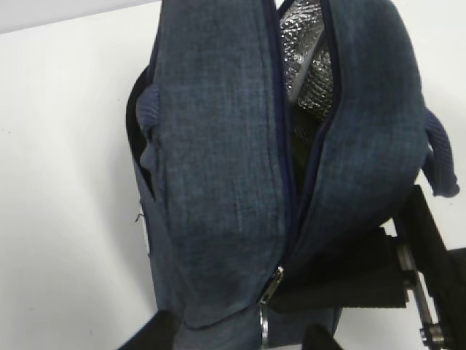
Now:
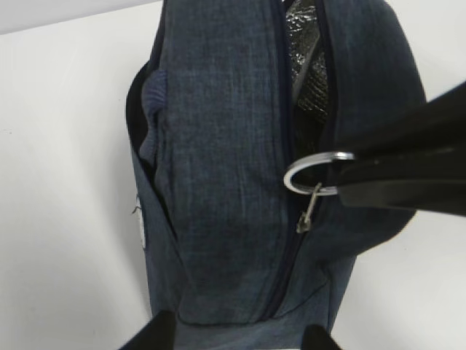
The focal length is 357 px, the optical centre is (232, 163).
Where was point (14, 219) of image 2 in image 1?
[12, 226]
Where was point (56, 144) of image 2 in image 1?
[54, 150]
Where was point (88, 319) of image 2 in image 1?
[86, 328]
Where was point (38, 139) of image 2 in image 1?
[36, 145]
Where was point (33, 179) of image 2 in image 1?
[31, 185]
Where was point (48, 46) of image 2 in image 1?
[46, 51]
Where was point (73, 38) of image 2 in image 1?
[72, 43]
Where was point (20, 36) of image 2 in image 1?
[18, 41]
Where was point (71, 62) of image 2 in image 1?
[70, 67]
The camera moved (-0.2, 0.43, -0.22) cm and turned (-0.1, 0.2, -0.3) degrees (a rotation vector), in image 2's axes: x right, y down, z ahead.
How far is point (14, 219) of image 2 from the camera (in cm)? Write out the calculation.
Match in image 1: (12, 226)
Lens distortion: small
Corrected for the turn = (12, 226) rotated by (0.1, -0.2, 0.3) degrees = (10, 224)
Shift in y = 224 - 219 = 5 px, too small to triangulate
Depth by eye: about 29.2 cm
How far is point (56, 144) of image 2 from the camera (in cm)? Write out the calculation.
Match in image 1: (54, 150)
Lens distortion: small
Corrected for the turn = (54, 150) rotated by (0.1, -0.2, 0.3) degrees = (53, 148)
Shift in y = 148 - 144 = 4 px, too small to triangulate
Depth by eye: about 33.3 cm
